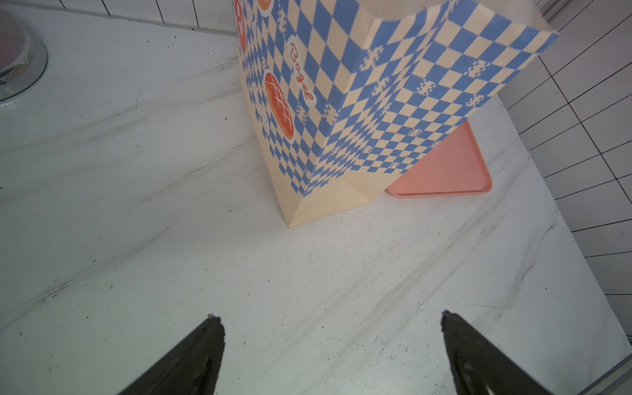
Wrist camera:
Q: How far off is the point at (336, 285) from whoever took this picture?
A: The camera is 317 mm from the point at (336, 285).
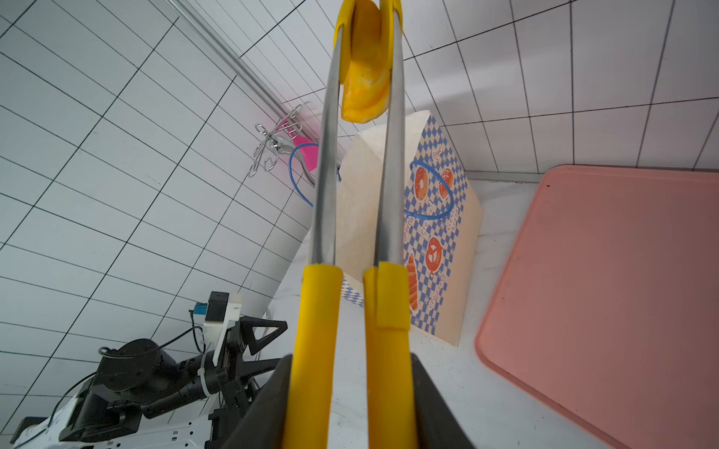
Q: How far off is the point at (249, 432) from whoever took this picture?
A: The camera is 62 mm from the point at (249, 432).
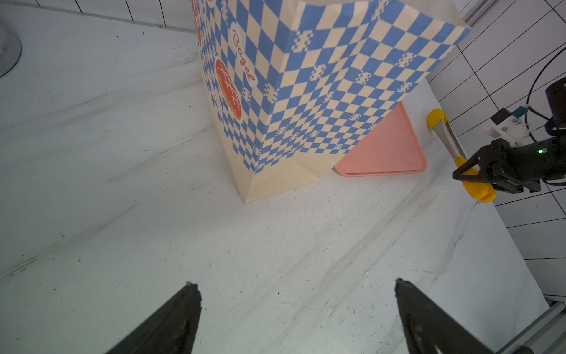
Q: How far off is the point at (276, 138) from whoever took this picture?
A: The camera is 168 mm from the point at (276, 138).
